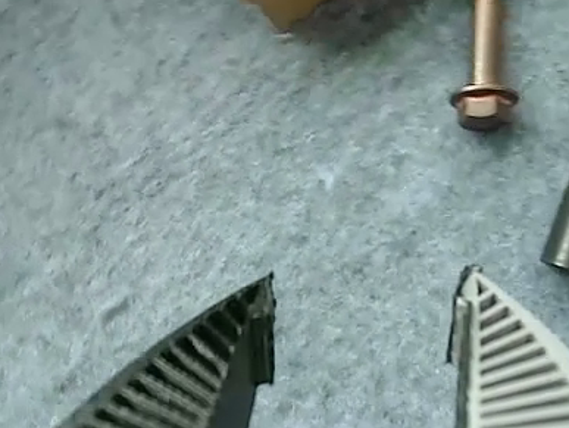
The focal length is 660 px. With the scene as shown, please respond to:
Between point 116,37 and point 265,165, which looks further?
point 116,37

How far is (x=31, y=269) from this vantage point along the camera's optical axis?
0.266 meters

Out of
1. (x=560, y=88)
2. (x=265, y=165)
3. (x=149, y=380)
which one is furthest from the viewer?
(x=265, y=165)

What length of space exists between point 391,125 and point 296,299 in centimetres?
6.5

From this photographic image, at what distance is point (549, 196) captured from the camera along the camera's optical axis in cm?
19.5

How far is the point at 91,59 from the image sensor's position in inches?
10.47

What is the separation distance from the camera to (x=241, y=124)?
0.777ft

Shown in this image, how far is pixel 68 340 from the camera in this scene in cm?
25.5

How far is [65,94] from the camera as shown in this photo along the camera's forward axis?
0.883ft

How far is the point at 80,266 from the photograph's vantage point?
25.7 centimetres

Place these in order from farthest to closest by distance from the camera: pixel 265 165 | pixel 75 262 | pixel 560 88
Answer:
pixel 75 262 > pixel 265 165 > pixel 560 88

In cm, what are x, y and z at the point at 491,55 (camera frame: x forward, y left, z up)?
(19.5, -6.2, 4.8)

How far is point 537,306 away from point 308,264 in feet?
0.238

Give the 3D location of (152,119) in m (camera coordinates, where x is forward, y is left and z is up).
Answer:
(0.252, 0.050, 0.036)

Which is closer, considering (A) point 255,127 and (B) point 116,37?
(A) point 255,127

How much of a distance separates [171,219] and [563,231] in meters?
0.134

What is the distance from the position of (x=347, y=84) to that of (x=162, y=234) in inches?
3.39

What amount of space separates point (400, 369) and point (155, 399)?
4.89 inches

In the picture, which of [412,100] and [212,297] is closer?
[412,100]

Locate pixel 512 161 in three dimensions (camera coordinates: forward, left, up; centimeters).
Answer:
(20.0, -6.9, 1.6)

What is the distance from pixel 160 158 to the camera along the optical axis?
248 mm

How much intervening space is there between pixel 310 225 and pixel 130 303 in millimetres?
75

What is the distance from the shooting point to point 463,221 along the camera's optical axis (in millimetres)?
203
